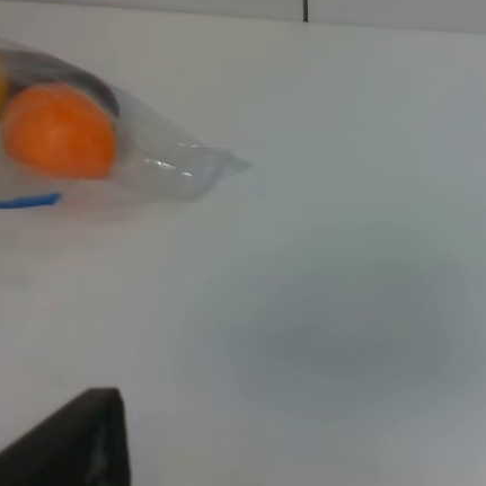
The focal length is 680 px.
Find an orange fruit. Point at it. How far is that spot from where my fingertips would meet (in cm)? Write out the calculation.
Where the fingertips would meet: pixel (361, 435), depth: about 12.0 cm
Orange fruit: pixel (59, 133), depth: about 48.3 cm
Ahead = object depth - fingertip depth = 48.3 - 12.0 = 36.3 cm
Right of the fingertips: about -19.9 cm
Down from the fingertips: about -12.1 cm
Distance = sqrt(ahead^2 + right^2 + down^2) = sqrt(36.3^2 + (-19.9)^2 + (-12.1)^2) = 43.1 cm
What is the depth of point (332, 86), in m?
0.63
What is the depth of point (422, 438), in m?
0.41
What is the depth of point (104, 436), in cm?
11.9
